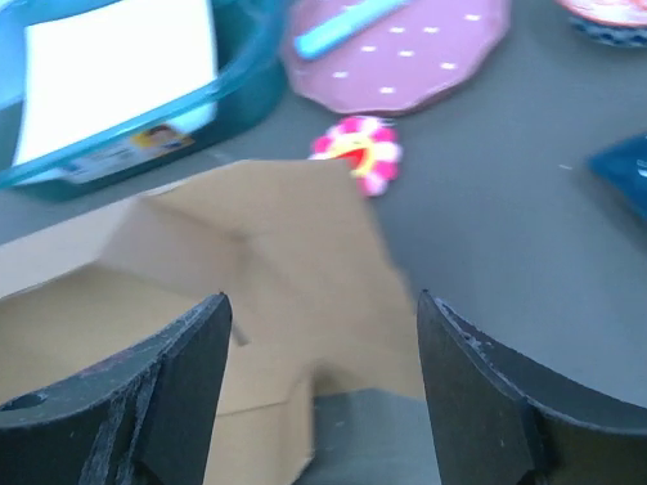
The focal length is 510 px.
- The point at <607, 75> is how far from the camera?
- I'd say 35.6 centimetres.
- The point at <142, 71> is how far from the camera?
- I'd say 49.4 centimetres.
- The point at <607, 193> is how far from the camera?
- I'd say 32.6 centimetres.
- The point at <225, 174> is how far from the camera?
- I'd say 23.7 centimetres.
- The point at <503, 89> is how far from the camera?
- I'd say 38.3 centimetres.
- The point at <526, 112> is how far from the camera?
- I'd say 36.8 centimetres.
